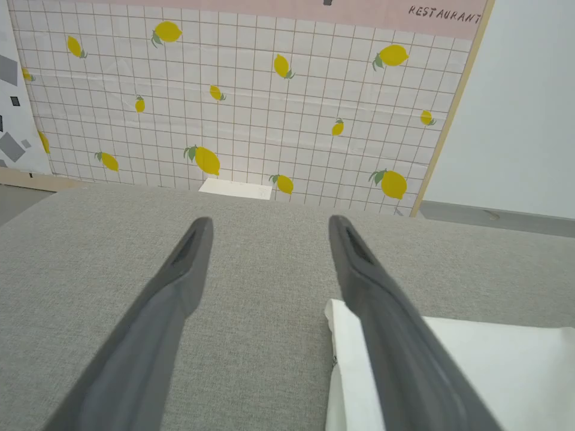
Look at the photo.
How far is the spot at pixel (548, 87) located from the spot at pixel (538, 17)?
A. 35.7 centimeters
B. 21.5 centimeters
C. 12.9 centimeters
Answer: B.
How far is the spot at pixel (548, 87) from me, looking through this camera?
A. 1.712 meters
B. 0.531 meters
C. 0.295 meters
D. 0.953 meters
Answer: D.
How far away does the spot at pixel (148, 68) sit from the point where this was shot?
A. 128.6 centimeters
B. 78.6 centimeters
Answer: B.
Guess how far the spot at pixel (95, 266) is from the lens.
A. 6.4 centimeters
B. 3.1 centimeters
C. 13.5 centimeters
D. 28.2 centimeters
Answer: D.
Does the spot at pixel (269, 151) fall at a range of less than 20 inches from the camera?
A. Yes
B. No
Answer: B.
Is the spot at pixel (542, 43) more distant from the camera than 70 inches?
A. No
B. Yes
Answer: A.
